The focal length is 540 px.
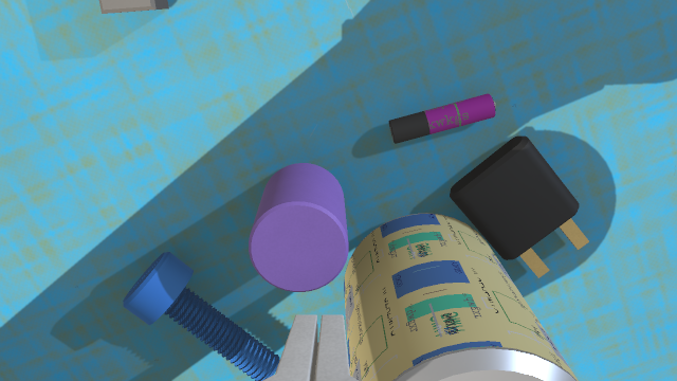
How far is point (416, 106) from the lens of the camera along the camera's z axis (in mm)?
236

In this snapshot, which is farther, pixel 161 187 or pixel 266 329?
pixel 266 329

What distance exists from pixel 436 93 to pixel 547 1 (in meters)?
0.057

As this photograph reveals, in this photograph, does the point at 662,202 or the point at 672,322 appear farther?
the point at 672,322

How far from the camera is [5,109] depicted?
0.232 m

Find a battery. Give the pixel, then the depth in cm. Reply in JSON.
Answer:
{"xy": [442, 118], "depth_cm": 22.7}

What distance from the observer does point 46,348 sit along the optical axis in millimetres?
272

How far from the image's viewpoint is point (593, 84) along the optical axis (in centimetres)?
23.4

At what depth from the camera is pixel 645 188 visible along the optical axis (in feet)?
0.824

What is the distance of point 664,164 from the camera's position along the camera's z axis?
0.247 meters

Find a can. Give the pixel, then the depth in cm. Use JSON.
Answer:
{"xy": [440, 309], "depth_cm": 17.3}

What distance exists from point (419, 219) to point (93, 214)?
0.148 m

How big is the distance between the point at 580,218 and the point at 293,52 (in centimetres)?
15.3

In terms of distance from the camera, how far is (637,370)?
0.285 metres

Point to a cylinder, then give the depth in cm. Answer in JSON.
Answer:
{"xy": [299, 229], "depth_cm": 19.9}

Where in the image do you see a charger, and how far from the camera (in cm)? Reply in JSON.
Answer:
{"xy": [517, 202], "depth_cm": 23.8}

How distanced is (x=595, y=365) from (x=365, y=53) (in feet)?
0.659

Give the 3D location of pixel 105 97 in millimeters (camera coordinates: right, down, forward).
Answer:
(-99, -39, 231)

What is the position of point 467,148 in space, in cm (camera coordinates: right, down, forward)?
(5.7, -1.9, 24.3)

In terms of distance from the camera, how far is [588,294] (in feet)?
0.884

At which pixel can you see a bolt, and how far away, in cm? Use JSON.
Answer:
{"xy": [197, 315], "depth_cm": 24.6}
